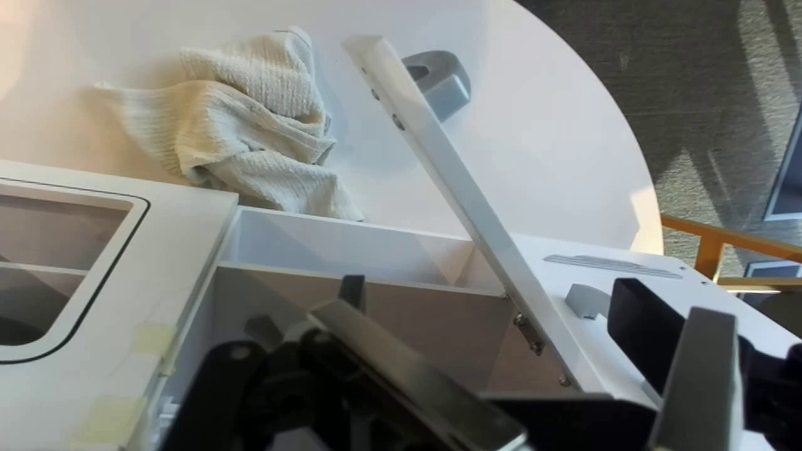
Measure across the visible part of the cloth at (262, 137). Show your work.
Physical size ≈ 16.7 cm
Endpoints: (163, 167), (330, 117)
Size in the image = √((330 − 163)² + (167 − 117)²) = 174 px
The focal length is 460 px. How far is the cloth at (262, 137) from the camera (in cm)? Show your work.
Distance = focal length × physical size ÷ size in the image = 460 × 16.7 ÷ 174 = 44.1 cm
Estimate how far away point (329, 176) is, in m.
0.485
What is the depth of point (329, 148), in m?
0.463
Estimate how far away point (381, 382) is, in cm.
8.7
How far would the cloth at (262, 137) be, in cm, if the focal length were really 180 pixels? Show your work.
Distance = focal length × physical size ÷ size in the image = 180 × 16.7 ÷ 174 = 17.3 cm
